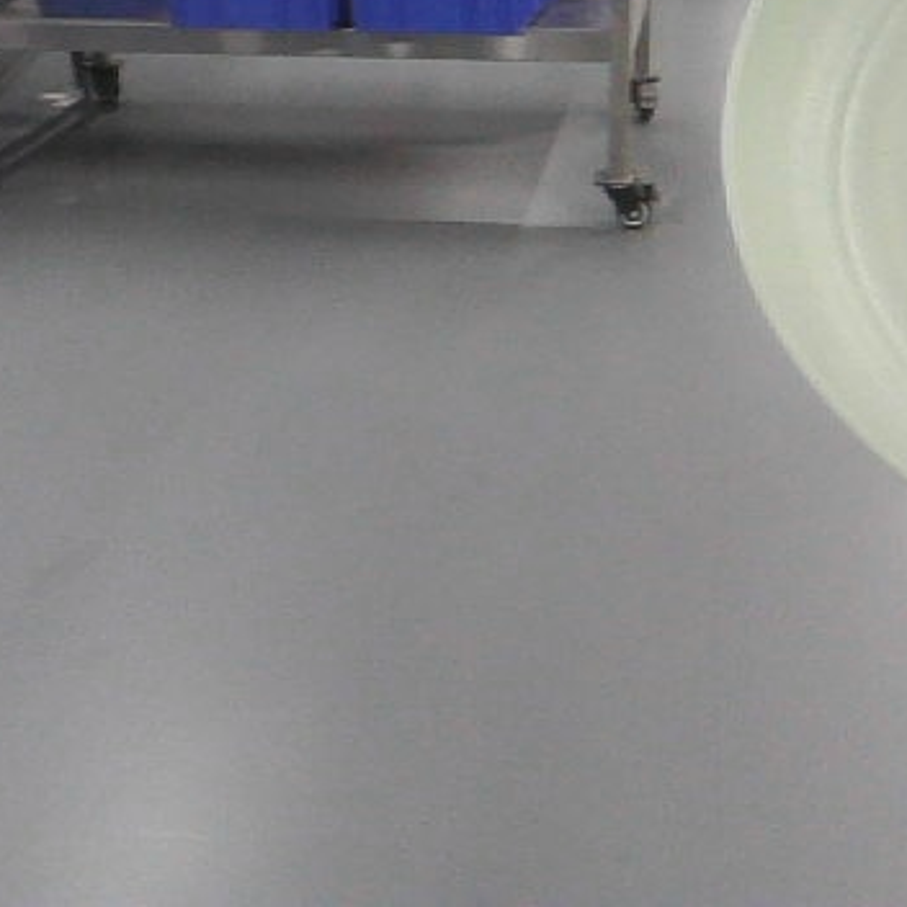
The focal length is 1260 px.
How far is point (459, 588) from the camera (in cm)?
153.3
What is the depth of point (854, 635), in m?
1.45
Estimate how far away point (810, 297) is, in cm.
27.1
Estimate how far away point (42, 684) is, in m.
1.40
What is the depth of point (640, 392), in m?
1.99
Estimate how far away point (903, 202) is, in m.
0.28
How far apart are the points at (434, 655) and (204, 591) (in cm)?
31.1
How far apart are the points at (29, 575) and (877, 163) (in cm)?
152.9
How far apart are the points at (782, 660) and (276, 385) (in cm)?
94.6
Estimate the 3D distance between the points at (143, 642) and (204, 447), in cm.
45.0
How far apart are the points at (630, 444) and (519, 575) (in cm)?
34.6
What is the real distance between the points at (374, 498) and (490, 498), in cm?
16.3
